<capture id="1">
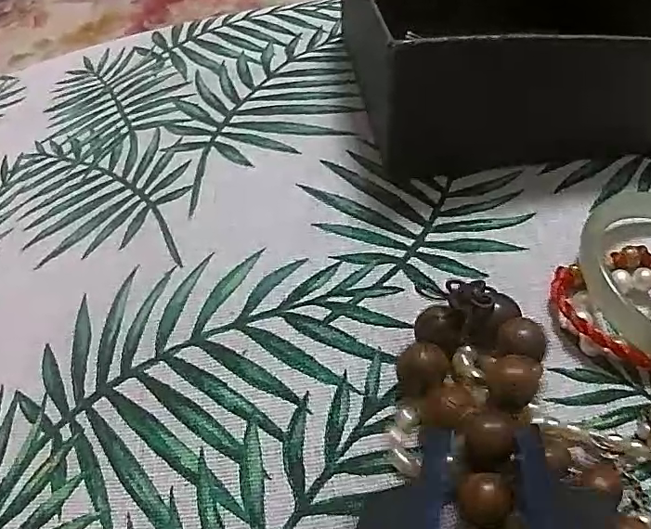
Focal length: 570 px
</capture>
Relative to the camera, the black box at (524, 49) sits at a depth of 16.5 cm.
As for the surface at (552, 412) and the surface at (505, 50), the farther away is the surface at (505, 50).
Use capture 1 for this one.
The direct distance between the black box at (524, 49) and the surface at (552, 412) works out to 11.3 cm.
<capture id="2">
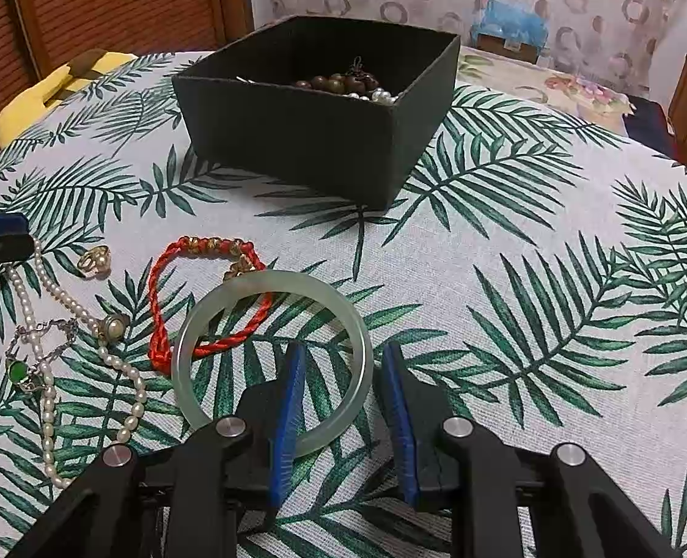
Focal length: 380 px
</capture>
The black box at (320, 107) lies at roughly 14.6 cm from the camera.
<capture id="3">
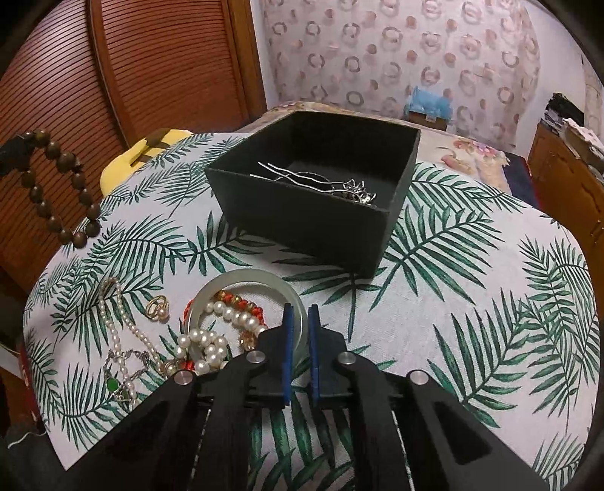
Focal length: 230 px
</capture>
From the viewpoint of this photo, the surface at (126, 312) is 14.4 cm away.
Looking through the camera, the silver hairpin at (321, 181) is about 20.6 cm away.
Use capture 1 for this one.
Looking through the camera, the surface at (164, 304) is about 17.9 cm away.
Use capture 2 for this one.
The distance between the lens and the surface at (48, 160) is 23.8 cm.
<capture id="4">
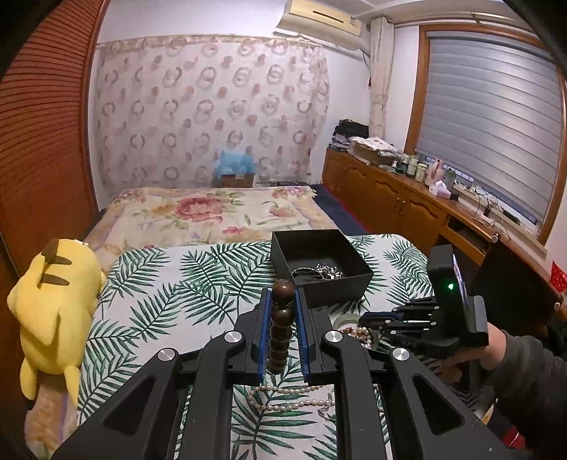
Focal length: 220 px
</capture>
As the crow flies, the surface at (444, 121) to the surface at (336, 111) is 115.4 cm.
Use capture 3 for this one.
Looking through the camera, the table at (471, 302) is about 12.1 cm away.
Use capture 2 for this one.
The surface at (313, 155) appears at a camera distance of 16.9 cm.
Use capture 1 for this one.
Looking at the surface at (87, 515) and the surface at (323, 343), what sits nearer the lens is the surface at (87, 515).
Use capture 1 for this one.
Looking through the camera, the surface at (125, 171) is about 22.7 cm away.
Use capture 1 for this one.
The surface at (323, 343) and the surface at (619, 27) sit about 20.2 cm from each other.
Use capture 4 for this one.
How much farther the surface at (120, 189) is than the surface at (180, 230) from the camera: 73.5 cm.
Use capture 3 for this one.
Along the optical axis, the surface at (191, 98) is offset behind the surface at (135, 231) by 58.4 cm.
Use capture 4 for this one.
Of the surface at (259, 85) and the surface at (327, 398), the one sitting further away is the surface at (259, 85).
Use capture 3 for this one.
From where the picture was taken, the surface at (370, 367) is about 7.2 cm away.
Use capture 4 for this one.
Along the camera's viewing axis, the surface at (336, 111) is 200.3 cm out.
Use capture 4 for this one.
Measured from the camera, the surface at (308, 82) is 173.9 cm away.
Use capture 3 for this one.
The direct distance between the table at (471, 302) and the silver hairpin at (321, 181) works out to 16.0 cm.
